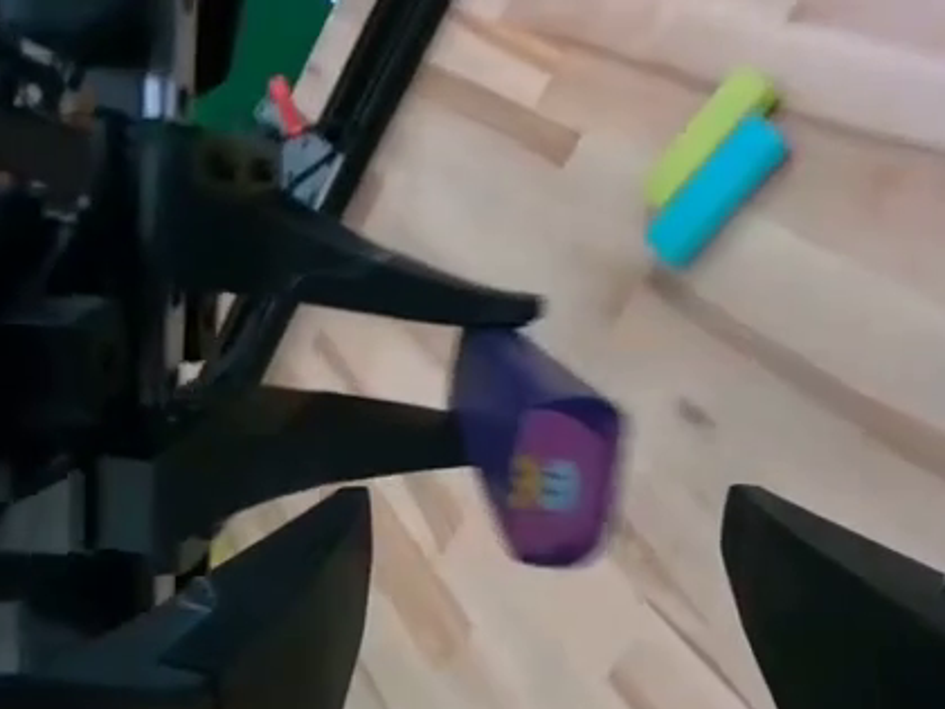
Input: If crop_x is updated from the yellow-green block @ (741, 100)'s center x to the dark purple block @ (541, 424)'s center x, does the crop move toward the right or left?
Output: Left.
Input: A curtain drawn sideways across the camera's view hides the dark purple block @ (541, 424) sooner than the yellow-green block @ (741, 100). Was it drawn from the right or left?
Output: Left.
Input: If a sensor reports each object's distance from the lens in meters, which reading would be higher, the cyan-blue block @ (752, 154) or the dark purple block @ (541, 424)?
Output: The cyan-blue block.
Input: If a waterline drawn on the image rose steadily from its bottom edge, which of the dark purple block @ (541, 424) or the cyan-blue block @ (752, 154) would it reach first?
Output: The dark purple block.
